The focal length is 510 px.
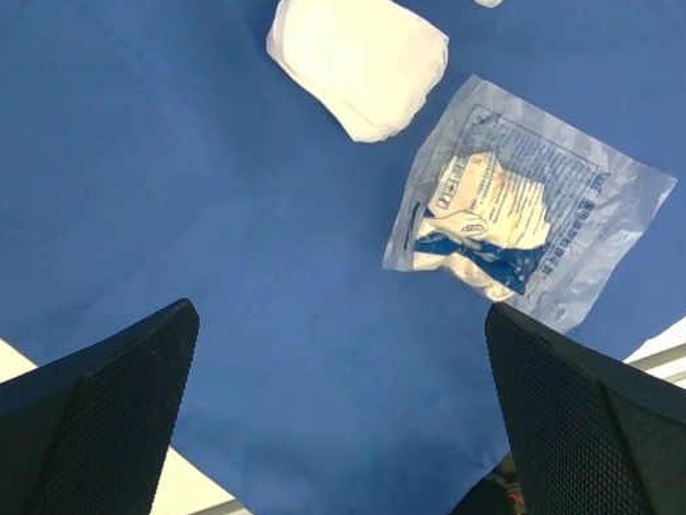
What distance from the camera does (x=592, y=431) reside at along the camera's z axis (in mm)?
89

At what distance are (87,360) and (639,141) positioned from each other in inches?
10.59

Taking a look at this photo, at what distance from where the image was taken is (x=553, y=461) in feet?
0.343

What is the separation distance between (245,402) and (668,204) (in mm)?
271

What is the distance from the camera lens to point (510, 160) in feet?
0.849

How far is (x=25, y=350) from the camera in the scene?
0.298 m

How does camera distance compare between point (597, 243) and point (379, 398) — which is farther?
point (379, 398)

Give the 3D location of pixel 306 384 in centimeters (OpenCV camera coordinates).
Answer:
(-2.2, 7.8, 32.0)

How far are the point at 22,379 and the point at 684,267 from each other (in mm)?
324

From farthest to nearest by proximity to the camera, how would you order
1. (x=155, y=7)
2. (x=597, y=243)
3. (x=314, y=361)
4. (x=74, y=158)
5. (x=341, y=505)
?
(x=341, y=505)
(x=314, y=361)
(x=597, y=243)
(x=74, y=158)
(x=155, y=7)

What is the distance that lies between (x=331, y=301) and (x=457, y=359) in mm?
88

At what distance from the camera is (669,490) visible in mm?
68

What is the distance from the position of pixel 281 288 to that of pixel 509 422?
17.8cm

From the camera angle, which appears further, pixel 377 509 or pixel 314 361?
pixel 377 509

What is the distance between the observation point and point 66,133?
249mm

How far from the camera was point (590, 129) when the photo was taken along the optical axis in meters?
0.256

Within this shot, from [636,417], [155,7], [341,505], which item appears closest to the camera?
[636,417]

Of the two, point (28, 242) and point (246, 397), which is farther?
point (246, 397)

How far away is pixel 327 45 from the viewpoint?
21.9 cm

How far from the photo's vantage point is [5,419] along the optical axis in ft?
0.228

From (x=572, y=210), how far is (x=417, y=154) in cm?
9.3

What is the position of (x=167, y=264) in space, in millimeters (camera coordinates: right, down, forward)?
(-96, 4, 281)

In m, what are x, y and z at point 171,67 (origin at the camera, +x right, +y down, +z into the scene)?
(-0.081, -0.089, 0.237)
